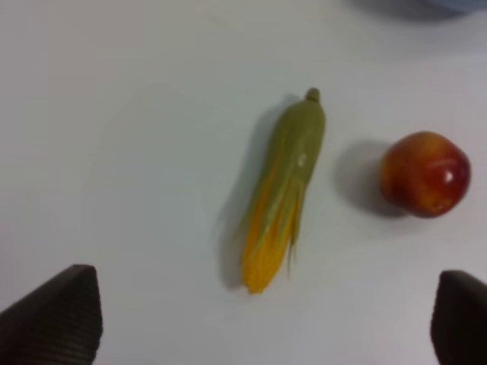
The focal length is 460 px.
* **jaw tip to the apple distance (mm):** 302
